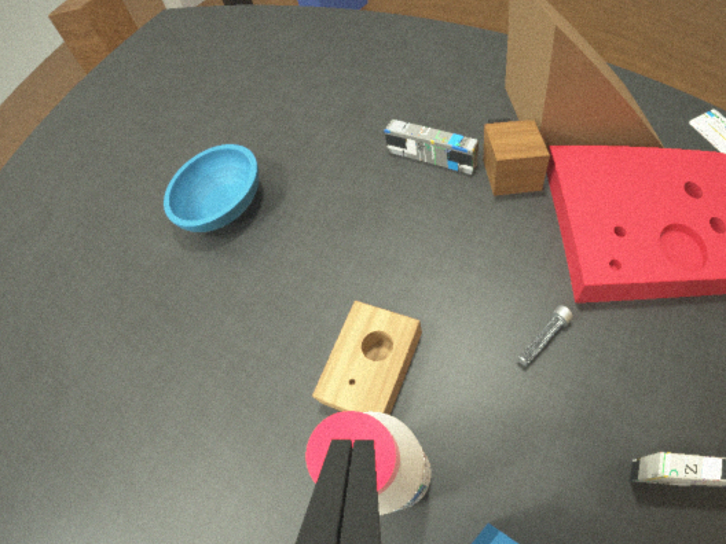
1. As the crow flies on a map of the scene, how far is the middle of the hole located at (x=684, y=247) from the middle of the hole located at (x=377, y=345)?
21 cm
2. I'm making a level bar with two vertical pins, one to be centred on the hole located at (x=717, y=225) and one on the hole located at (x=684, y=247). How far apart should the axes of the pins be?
4 cm
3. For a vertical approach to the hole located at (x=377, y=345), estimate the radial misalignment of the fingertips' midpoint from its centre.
8 cm
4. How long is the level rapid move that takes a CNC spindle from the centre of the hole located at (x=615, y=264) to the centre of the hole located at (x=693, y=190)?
10 cm
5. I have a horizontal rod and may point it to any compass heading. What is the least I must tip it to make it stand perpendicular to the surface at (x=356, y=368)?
90 deg
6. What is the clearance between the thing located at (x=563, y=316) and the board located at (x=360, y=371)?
6 cm
